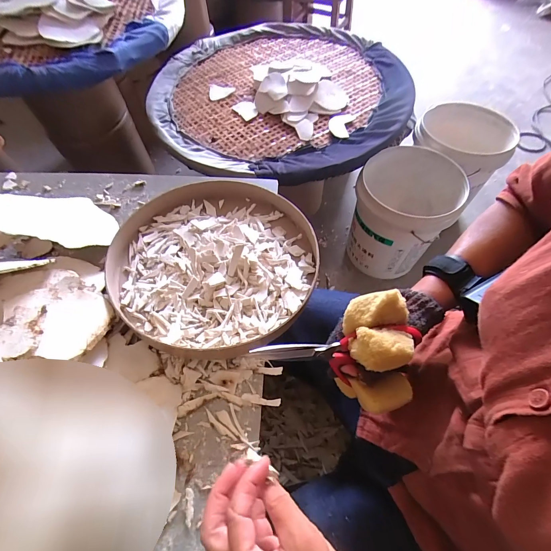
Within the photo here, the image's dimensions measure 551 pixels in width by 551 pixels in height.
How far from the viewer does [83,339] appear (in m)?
0.353

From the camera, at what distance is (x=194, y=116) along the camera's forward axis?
3.149ft

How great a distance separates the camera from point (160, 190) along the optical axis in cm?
58.5

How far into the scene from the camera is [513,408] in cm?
20.0

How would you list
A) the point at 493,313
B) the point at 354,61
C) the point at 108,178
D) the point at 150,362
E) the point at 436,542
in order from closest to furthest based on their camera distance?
the point at 493,313
the point at 436,542
the point at 150,362
the point at 108,178
the point at 354,61

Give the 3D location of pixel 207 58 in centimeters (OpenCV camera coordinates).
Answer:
(-24.8, -79.8, 109.4)

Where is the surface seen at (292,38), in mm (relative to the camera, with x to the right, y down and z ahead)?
(60, -854, 1073)

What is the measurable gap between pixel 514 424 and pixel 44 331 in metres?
0.448

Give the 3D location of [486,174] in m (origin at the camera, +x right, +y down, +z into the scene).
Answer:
(0.628, -0.300, 0.888)

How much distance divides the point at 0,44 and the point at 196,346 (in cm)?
104.6

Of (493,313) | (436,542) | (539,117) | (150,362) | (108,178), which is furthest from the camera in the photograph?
(539,117)

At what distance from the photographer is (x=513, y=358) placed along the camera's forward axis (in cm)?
21.2

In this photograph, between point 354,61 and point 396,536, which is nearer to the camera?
point 396,536

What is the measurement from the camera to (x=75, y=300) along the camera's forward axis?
383mm

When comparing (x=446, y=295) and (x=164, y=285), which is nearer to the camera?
(x=446, y=295)

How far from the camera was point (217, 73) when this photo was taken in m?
1.048

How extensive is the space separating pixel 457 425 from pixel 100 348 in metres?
0.404

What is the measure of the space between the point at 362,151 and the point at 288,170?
0.208m

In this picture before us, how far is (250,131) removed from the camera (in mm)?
894

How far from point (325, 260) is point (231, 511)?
914 mm

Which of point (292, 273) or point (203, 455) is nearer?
point (203, 455)

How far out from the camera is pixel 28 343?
1.079 feet

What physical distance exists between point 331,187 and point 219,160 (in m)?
0.502
